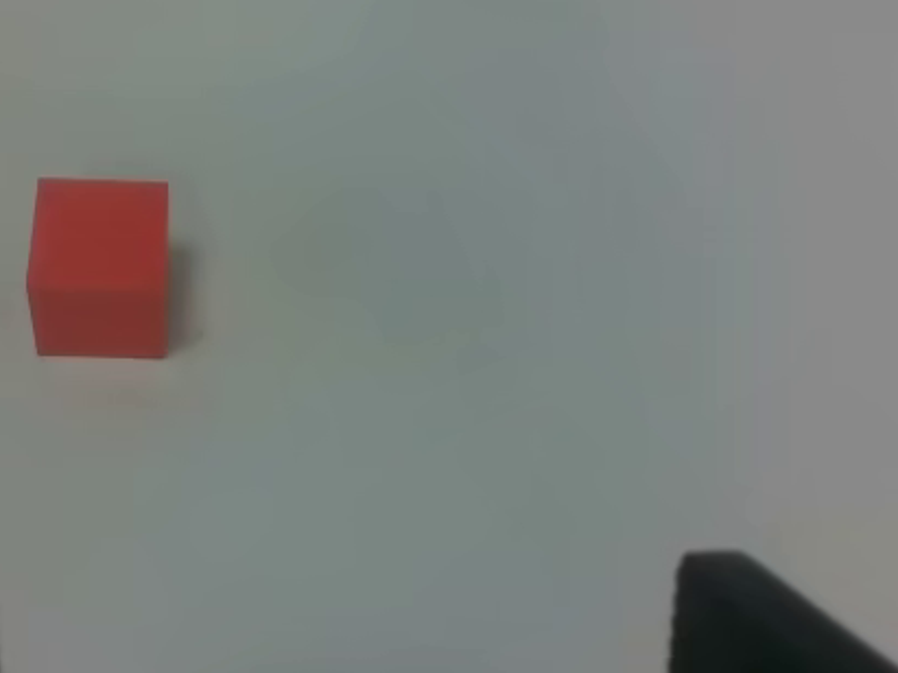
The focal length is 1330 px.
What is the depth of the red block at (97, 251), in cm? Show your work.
Real size ~ 5.3 cm
Opposite edges: (97, 180), (97, 355)
Apparent size = 355 - 180 = 175 px
Distance from the camera = focal length * real size / apparent size = 1330 * 5.3 / 175 = 40.3 cm
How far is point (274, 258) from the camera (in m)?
0.44
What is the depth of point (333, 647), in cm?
36.0
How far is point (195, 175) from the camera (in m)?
0.46
